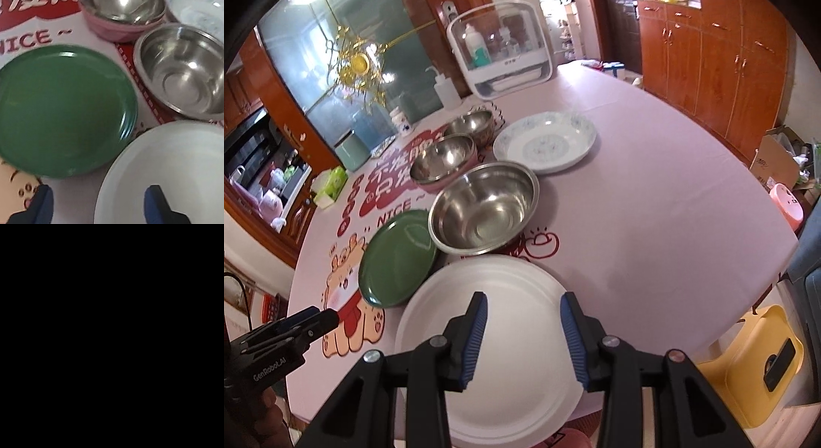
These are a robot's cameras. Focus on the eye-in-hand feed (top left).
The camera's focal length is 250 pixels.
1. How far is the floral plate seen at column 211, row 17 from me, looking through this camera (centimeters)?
roughly 42.2 centimeters
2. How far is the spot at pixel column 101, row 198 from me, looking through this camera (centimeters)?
roughly 22.5 centimeters
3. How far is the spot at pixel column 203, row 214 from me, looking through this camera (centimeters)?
roughly 24.2 centimeters
